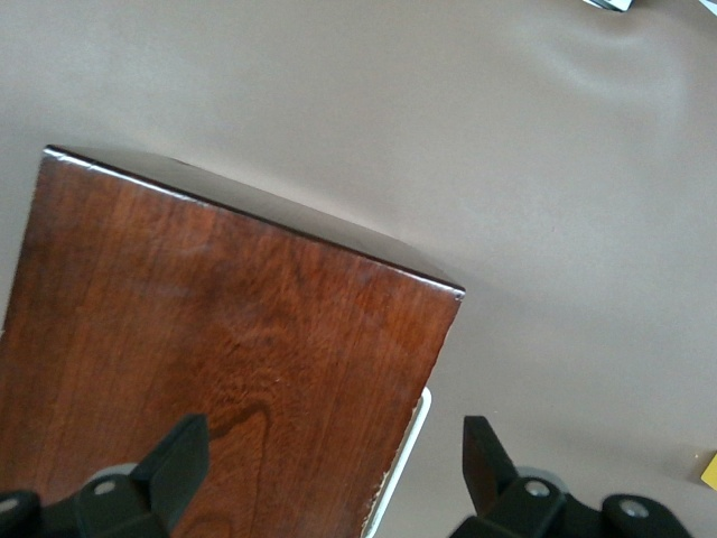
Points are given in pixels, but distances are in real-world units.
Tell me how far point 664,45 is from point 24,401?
2.186 feet

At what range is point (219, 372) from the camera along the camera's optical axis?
273 mm

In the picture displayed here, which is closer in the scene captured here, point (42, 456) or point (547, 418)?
point (42, 456)

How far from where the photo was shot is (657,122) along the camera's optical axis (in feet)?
1.616

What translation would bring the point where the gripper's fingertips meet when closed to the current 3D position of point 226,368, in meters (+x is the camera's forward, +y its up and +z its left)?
(0.109, 0.003, 0.075)

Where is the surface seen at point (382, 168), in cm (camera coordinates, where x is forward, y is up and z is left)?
(46.6, 11.3, -2.2)

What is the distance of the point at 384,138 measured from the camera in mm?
459

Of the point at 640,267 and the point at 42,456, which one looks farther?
the point at 640,267

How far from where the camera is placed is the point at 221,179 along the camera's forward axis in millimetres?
411

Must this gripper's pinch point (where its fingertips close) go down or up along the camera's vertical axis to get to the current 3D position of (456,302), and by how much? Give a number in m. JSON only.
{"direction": "up", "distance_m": 0.044}

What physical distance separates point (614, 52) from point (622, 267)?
9.65 inches

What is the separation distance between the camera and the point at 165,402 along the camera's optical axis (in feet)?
0.897

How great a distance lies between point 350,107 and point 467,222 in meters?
0.180

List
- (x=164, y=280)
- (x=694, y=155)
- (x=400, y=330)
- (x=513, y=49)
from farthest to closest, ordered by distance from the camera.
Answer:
(x=694, y=155) > (x=513, y=49) > (x=400, y=330) > (x=164, y=280)

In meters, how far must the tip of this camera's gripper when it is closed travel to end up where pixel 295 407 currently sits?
0.127

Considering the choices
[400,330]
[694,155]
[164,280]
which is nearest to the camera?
[164,280]

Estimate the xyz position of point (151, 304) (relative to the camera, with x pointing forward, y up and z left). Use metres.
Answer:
(0.259, -0.018, 0.126)

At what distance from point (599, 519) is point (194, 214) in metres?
0.233

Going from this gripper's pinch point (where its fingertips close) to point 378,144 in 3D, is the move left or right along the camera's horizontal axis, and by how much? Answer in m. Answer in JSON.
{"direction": "right", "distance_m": 0.027}

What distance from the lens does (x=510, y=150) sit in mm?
479

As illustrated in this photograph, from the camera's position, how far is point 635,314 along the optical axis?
54.6 cm

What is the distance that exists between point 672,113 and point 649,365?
1.029ft

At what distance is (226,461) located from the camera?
28.7 centimetres

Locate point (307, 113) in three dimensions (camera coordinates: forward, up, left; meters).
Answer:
(0.444, 0.164, 0.056)

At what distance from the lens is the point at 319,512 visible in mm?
304

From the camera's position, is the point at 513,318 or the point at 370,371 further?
the point at 513,318

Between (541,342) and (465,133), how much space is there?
0.270 metres
